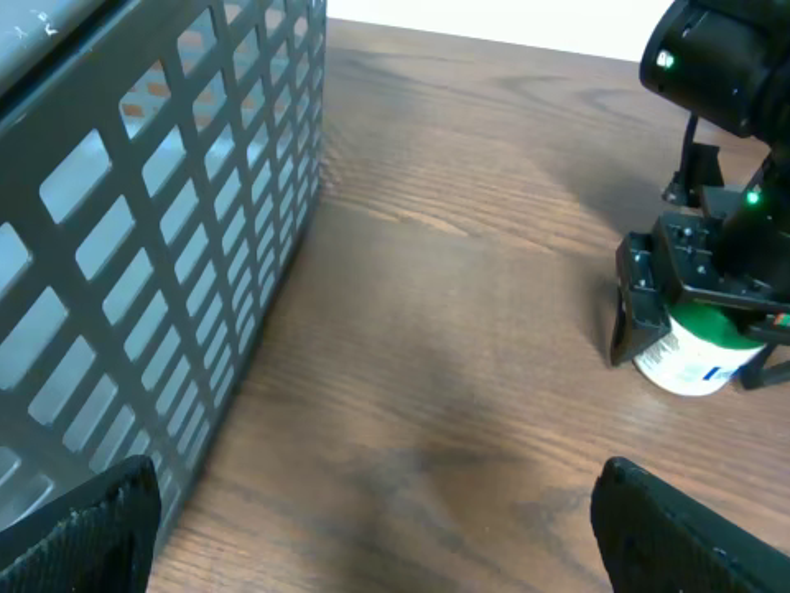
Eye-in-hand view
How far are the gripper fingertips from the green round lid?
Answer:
277 mm
